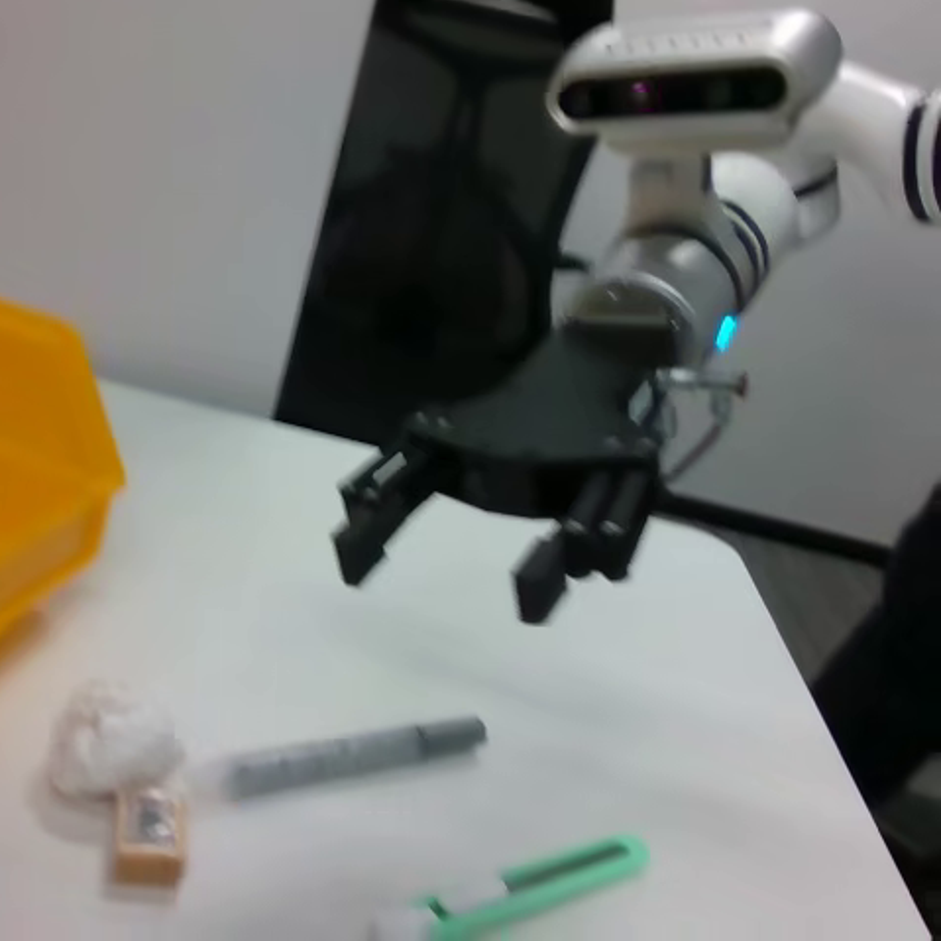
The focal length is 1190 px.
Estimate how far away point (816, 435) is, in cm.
269.9
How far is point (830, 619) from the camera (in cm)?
265.4
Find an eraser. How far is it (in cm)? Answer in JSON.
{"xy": [148, 814], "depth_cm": 44.5}
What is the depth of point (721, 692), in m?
0.632
